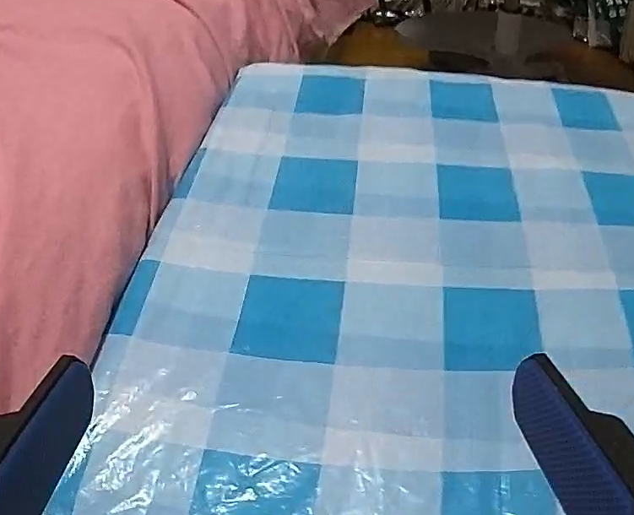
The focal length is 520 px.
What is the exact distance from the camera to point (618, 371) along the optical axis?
0.246 meters

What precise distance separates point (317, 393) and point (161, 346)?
0.291 feet

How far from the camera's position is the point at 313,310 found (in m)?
0.289

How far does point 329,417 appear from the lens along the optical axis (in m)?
0.246

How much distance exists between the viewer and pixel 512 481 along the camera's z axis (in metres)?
0.216

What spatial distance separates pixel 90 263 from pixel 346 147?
7.93 inches

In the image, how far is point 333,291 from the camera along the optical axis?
297 mm

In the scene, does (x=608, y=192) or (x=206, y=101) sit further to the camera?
(x=206, y=101)

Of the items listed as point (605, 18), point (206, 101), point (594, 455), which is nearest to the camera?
point (594, 455)

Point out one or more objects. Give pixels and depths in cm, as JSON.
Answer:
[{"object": "blue-checked tablecloth", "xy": [473, 206], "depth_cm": 33.5}]

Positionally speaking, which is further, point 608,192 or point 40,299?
point 608,192

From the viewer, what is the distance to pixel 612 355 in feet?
0.830

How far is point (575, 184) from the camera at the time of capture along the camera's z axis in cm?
34.2

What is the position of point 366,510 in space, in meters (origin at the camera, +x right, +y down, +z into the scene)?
(0.023, 0.114, 0.214)

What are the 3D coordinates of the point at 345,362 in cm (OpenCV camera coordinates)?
(1.5, 5.5, 26.7)

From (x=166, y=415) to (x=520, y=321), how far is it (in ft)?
0.641

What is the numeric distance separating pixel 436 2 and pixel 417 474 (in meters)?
1.462

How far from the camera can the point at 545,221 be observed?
1.053 ft
